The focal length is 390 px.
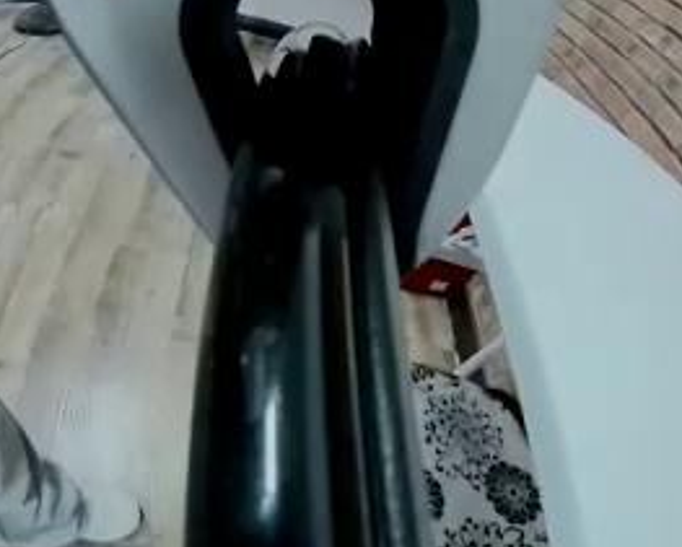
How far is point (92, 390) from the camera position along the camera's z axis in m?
0.72

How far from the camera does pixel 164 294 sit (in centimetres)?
91.3

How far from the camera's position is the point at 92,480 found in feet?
2.01

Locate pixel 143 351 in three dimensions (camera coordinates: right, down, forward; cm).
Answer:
(-43.9, 15.5, 81.1)

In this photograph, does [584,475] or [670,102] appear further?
[670,102]

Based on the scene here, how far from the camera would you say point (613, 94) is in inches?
31.16

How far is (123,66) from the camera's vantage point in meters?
0.09

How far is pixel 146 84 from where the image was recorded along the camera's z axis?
91 millimetres

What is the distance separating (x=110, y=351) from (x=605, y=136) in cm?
93.9

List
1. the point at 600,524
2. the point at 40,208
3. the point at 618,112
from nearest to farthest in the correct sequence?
the point at 600,524 < the point at 618,112 < the point at 40,208

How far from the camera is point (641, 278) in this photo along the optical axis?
0.652ft

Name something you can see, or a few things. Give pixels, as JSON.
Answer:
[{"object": "rail", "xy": [304, 400]}]

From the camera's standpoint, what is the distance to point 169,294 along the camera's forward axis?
0.92m

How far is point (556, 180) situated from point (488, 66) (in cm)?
15.6

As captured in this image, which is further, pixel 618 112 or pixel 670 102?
pixel 618 112

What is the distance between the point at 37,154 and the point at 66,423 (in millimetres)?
852

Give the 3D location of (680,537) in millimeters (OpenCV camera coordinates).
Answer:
(128, 91, 92)

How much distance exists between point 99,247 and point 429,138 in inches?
40.94
